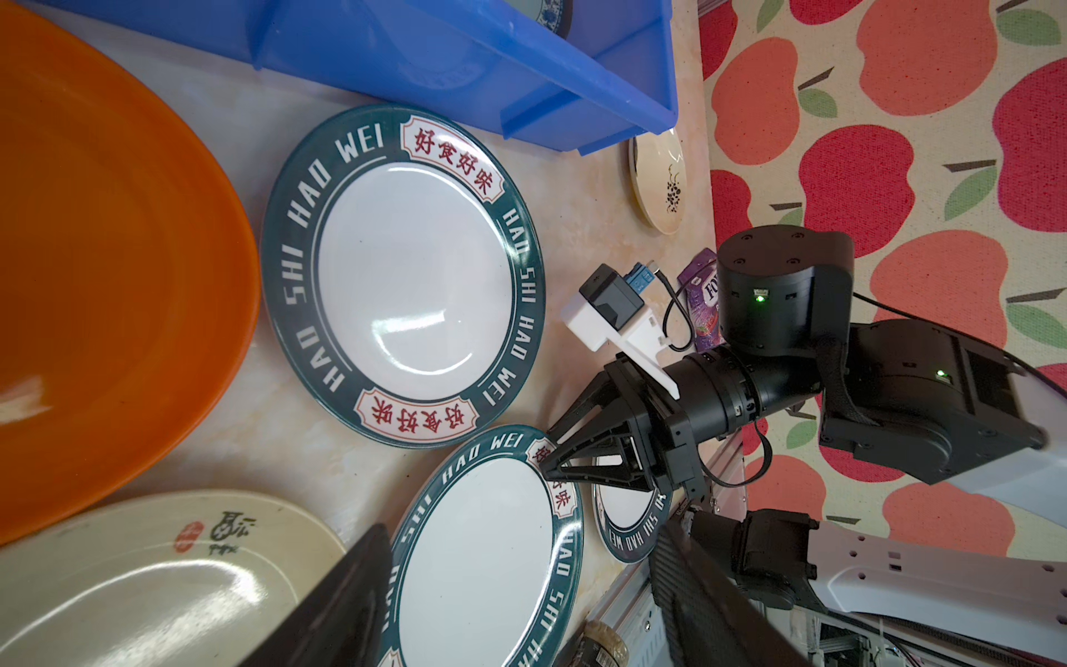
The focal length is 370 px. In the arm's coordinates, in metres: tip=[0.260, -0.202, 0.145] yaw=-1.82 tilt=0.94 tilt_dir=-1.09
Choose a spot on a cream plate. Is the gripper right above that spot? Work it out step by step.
Cream plate: pixel (168, 577)
Going straight down, the gripper lands at: (330, 456)
Error right in the picture ≈ -0.057 m
Error up in the picture ≈ -0.033 m
Picture right, in the arm's axes = (cos(yaw), sin(yaw)) = (cos(-1.82), sin(-1.82)) = (-0.247, -0.969)
Picture up, in the arm's axes = (-sin(yaw), cos(yaw)) = (0.969, -0.247)
Move = error right × picture right + error up × picture up = -0.057 × (-0.247, -0.969) + (-0.033) × (0.969, -0.247) = (-0.018, 0.063) m
New position = tip + move = (0.260, -0.202) + (-0.018, 0.063) = (0.242, -0.139) m
Distance to move = √((-0.018)² + 0.063²) = 0.066 m
Lined up (within 0.02 m)? 0.066 ≥ 0.02, so no
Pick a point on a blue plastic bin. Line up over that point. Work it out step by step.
Blue plastic bin: pixel (464, 59)
Going straight down, the gripper lands at: (330, 456)
Error right in the picture ≈ 0.030 m
Error up in the picture ≈ 0.180 m
Picture right, in the arm's axes = (cos(yaw), sin(yaw)) = (cos(-1.82), sin(-1.82)) = (-0.247, -0.969)
Picture up, in the arm's axes = (-sin(yaw), cos(yaw)) = (0.969, -0.247)
Move = error right × picture right + error up × picture up = 0.030 × (-0.247, -0.969) + 0.180 × (0.969, -0.247) = (0.167, -0.074) m
New position = tip + move = (0.260, -0.202) + (0.167, -0.074) = (0.427, -0.276) m
Distance to move = √(0.167² + (-0.074)²) = 0.183 m
Lined up already (within 0.02 m)? 0.183 ≥ 0.02, so no
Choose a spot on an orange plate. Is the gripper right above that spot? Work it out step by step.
Orange plate: pixel (131, 274)
Going straight down, the gripper lands at: (330, 456)
Error right in the picture ≈ -0.074 m
Error up in the picture ≈ 0.073 m
Picture right, in the arm's axes = (cos(yaw), sin(yaw)) = (cos(-1.82), sin(-1.82)) = (-0.247, -0.969)
Picture up, in the arm's axes = (-sin(yaw), cos(yaw)) = (0.969, -0.247)
Move = error right × picture right + error up × picture up = -0.074 × (-0.247, -0.969) + 0.073 × (0.969, -0.247) = (0.089, 0.054) m
New position = tip + move = (0.260, -0.202) + (0.089, 0.054) = (0.349, -0.148) m
Distance to move = √(0.089² + 0.054²) = 0.104 m
Lined up (within 0.02 m)? 0.104 ≥ 0.02, so no
